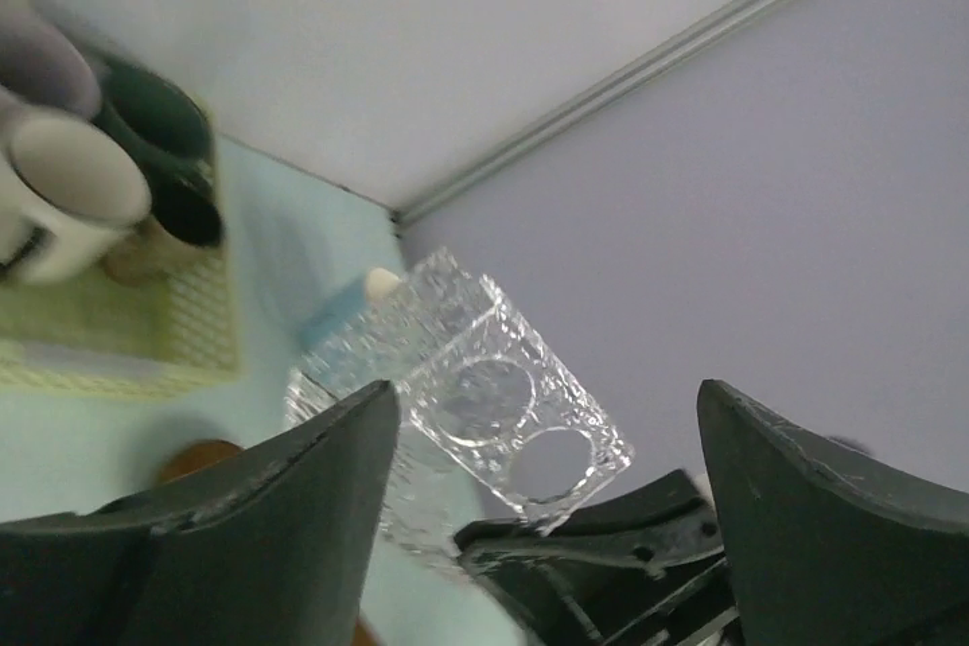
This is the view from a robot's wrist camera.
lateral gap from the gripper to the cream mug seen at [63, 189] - Left by 337mm.
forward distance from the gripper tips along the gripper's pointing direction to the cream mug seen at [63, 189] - 246mm.
